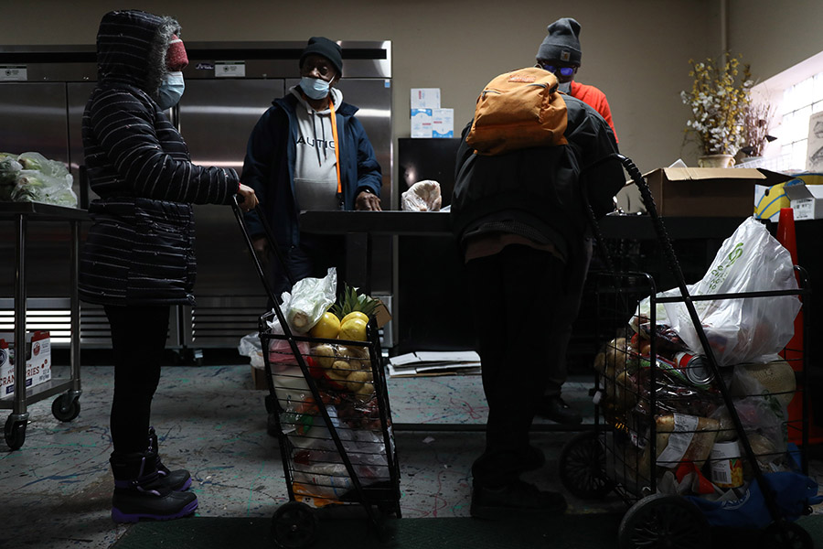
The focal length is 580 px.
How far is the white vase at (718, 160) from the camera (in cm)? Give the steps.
Edges: (697, 161), (735, 161)
Actual span ≈ 19.7 cm
Span in the image = 735 - 697 = 38 px
Depth = focal length * actual span / span in the image = 580 * 19.7 / 38 = 300.7 cm
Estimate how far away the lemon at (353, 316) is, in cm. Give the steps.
Edges: (341, 320), (369, 318)
Actual span ≈ 7.0 cm
Span in the image = sqrt((369 - 341)^2 + (320 - 318)^2) = 28 px
Depth = focal length * actual span / span in the image = 580 * 7.0 / 28 = 145.0 cm
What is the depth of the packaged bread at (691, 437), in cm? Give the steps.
Edges: (656, 440), (715, 440)
Actual span ≈ 13.0 cm
Span in the image = 715 - 656 = 59 px
Depth = focal length * actual span / span in the image = 580 * 13.0 / 59 = 127.8 cm
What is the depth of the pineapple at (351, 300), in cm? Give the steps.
Edges: (332, 305), (378, 305)
Actual span ≈ 12.2 cm
Span in the image = 378 - 332 = 46 px
Depth = focal length * actual span / span in the image = 580 * 12.2 / 46 = 153.8 cm
